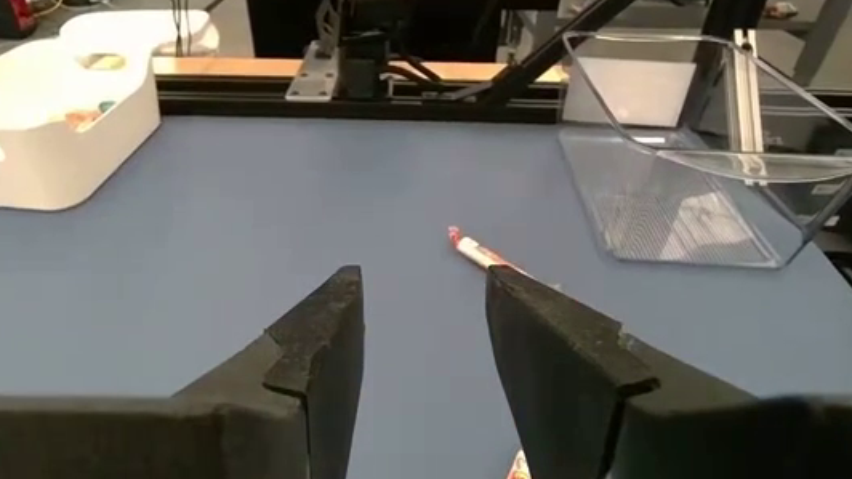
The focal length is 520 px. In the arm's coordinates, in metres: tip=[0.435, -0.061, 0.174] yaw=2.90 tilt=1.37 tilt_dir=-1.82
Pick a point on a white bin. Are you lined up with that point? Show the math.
White bin: pixel (8, 157)
Where the gripper would land, going straight down: below the image
Error right in the image ~ -0.295 m
Error up in the image ~ 0.277 m
Image right, in the arm's axes = (cos(yaw), sin(yaw)) = (cos(2.90), sin(2.90)) = (-0.971, 0.239)
Image up, in the arm's axes = (-sin(yaw), cos(yaw)) = (-0.239, -0.971)
Move = error right * image right + error up * image up = -0.295 * (-0.971, 0.239) + 0.277 * (-0.239, -0.971) = (0.220, -0.339) m
New position = tip + move = (0.435, -0.061) + (0.220, -0.339) = (0.655, -0.400) m
Distance to move = sqrt(0.220**2 + (-0.339)**2) = 0.404 m
Lined up (within 0.02 m)? 0.404 >= 0.02, so no
